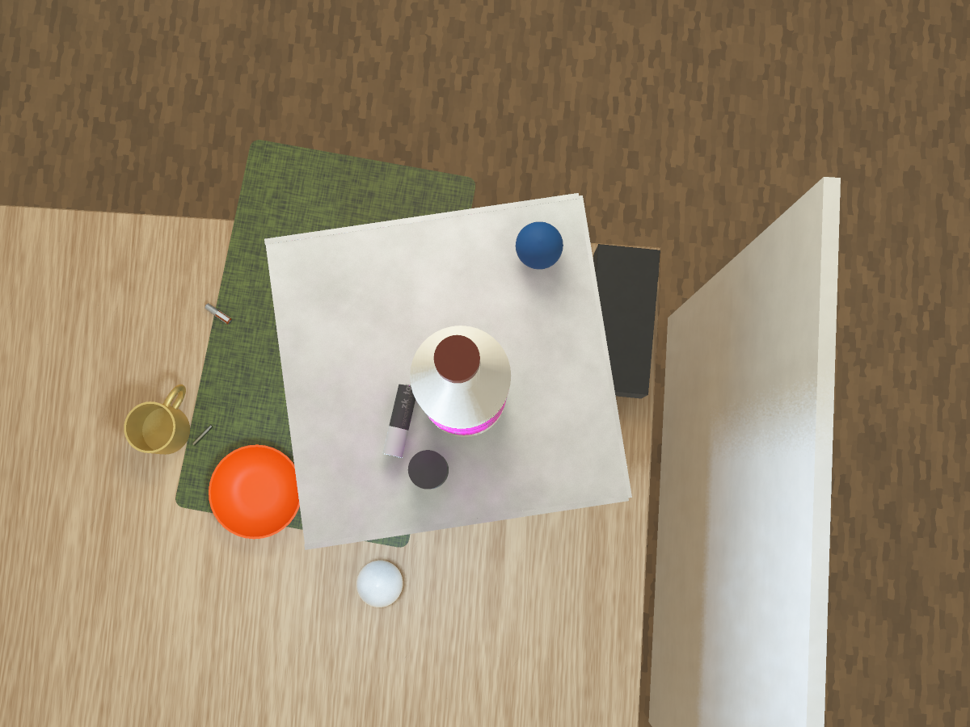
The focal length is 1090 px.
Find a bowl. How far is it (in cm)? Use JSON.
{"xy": [254, 492], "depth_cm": 161.1}
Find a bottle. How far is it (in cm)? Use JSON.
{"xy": [461, 380], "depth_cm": 70.1}
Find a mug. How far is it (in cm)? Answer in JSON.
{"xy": [158, 425], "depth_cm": 162.2}
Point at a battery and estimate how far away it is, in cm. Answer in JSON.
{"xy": [218, 313], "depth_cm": 163.4}
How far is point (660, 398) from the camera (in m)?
2.348
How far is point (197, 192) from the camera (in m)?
2.397
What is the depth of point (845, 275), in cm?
237.9
